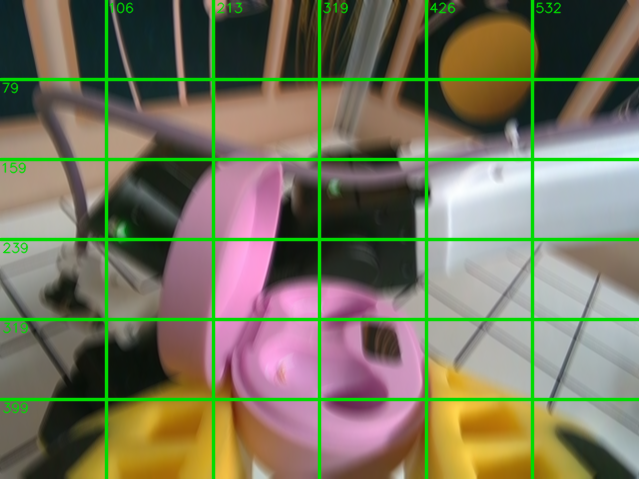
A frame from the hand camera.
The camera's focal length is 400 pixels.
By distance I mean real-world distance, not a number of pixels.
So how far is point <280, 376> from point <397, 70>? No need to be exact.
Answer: ~0.87 meters.
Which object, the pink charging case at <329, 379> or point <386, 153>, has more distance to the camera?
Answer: Point <386, 153>.
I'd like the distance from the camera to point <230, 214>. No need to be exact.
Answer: ~0.07 meters.
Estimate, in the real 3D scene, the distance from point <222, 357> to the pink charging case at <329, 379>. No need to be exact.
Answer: ~0.02 meters.
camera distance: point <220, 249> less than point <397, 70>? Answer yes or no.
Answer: Yes.
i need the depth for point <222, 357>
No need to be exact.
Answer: ~0.08 meters.
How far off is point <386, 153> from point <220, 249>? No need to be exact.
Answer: ~0.18 meters.
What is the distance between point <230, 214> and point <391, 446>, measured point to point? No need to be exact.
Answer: ~0.05 meters.
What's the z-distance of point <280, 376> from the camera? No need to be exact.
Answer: ~0.08 meters.
